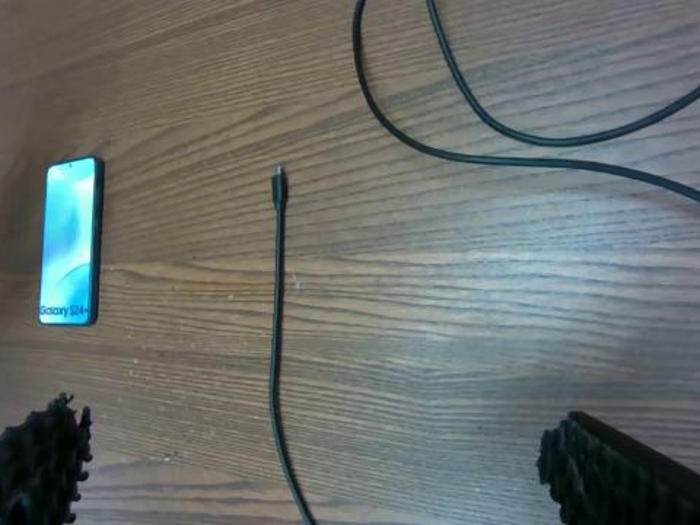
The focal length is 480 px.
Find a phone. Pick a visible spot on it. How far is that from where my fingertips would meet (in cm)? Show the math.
Where the fingertips would meet: at (327, 434), depth ≈ 9.5 cm
Phone: at (75, 175), depth ≈ 45.2 cm
Forward = object depth - fingertip depth = 45.2 - 9.5 = 35.7 cm
Right of the fingertips ≈ -24.2 cm
Down from the fingertips ≈ -11.6 cm
Total distance = √(forward² + right² + down²) = √(35.7² + (-24.2)² + (-11.6)²) = 44.7 cm
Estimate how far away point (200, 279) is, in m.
0.385
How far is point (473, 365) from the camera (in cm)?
28.8
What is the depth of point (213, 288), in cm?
37.8
